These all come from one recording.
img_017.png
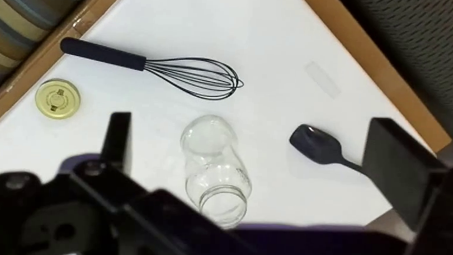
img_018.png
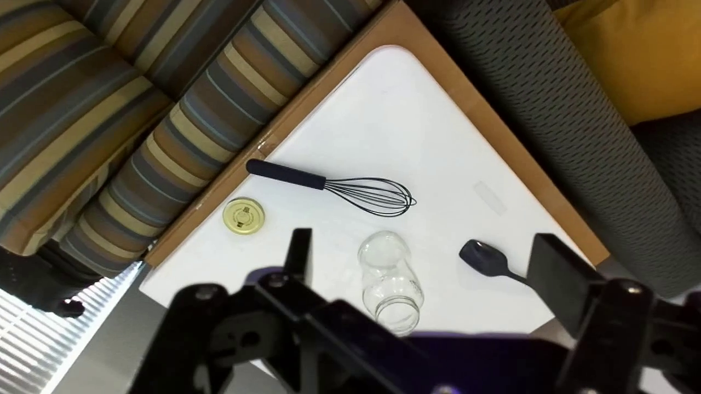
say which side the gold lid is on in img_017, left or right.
left

